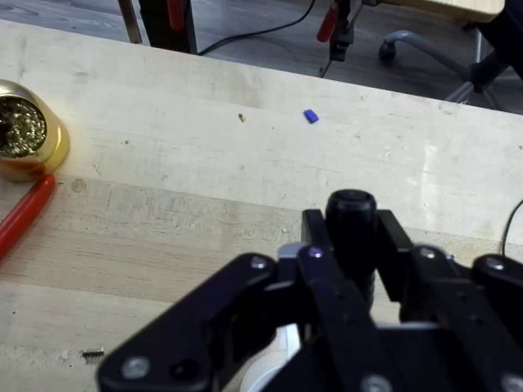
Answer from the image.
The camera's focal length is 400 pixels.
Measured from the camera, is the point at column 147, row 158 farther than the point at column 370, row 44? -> nope
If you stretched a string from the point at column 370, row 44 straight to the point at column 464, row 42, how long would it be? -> ~0.37 metres
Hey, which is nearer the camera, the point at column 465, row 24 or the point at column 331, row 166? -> the point at column 331, row 166
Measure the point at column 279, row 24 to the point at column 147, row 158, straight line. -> ~1.23 metres
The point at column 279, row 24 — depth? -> ~1.43 metres
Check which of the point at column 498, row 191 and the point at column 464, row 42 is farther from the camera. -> the point at column 464, row 42
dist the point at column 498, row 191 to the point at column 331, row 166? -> ~0.16 metres
